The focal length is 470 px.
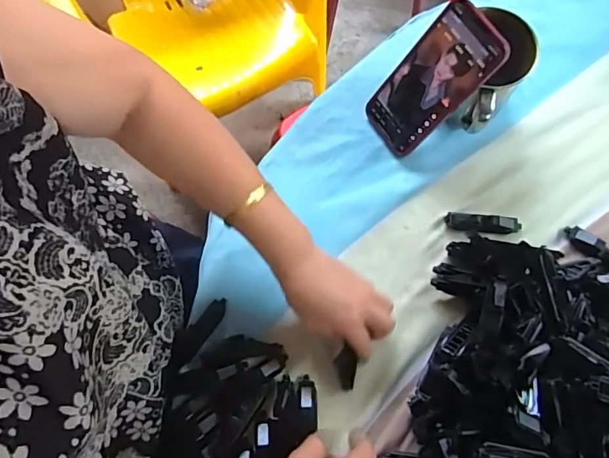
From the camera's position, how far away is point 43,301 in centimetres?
22.9

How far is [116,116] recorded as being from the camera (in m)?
0.359

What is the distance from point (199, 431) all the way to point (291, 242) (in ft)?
0.685

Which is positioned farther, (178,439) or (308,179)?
(308,179)

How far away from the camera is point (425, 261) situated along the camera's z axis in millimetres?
507

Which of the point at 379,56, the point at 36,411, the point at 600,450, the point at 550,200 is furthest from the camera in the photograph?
the point at 379,56

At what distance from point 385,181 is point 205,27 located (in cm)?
85.9

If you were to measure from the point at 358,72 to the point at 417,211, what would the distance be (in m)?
0.191

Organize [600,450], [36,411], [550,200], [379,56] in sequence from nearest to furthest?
[36,411]
[600,450]
[550,200]
[379,56]

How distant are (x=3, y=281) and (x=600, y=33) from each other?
68.0cm

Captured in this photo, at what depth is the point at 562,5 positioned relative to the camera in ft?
1.957

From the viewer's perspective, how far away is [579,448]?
1.376ft

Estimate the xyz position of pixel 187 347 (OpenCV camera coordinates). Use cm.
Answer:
(-12.3, 12.4, 49.8)

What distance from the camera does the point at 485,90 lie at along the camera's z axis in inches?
18.61

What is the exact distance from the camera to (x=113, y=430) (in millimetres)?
371

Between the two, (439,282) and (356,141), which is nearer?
(439,282)

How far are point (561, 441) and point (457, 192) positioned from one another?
256 mm

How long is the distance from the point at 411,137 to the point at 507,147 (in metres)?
0.121

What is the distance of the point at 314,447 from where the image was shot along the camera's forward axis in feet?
1.337

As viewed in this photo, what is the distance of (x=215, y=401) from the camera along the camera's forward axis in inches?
18.49

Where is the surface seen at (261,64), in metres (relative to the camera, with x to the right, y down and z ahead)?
(-0.098, -0.382, 1.077)

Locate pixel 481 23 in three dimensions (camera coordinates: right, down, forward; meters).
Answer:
(0.164, -0.190, 0.428)

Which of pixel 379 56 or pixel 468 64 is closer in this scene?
pixel 468 64
